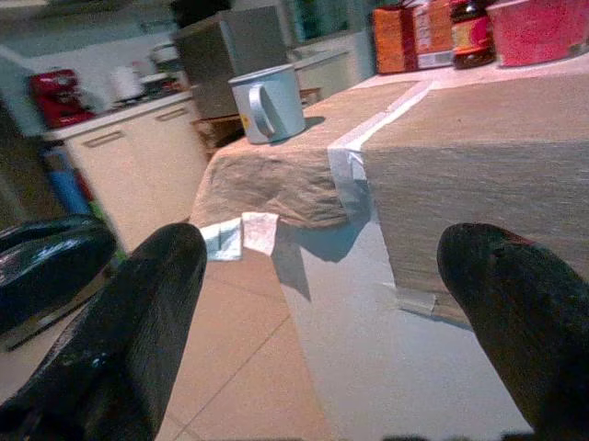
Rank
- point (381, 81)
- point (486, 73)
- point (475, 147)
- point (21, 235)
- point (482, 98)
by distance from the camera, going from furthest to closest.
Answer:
point (381, 81) > point (486, 73) > point (482, 98) > point (475, 147) > point (21, 235)

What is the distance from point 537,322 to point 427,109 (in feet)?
1.276

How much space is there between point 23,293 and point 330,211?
31.2 cm

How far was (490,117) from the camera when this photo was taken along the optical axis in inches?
13.06

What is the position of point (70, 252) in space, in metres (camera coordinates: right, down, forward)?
(-0.087, 0.013, 0.146)

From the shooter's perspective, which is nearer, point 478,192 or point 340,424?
point 478,192

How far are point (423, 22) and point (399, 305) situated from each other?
0.514 meters

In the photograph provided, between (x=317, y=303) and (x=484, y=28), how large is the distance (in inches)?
19.66

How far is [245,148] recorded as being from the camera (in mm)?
466

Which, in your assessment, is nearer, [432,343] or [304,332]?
[432,343]

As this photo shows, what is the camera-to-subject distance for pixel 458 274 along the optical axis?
0.093 metres

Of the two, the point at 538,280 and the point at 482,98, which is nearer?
the point at 538,280

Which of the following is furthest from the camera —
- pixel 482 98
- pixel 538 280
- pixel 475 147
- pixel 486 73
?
pixel 486 73

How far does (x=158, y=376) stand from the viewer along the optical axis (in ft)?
0.227

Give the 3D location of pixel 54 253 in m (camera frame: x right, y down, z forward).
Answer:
(-0.090, 0.013, 0.141)

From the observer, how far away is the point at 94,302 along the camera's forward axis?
0.067 meters

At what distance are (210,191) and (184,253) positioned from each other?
43.6cm

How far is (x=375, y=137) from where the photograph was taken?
0.367 metres

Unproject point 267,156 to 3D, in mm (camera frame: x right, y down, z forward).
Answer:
(-31, -71, 434)

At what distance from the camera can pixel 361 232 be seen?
429 millimetres

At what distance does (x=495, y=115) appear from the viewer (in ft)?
1.098

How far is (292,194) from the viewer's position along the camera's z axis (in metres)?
0.428

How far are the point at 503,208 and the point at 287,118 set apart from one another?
259 millimetres
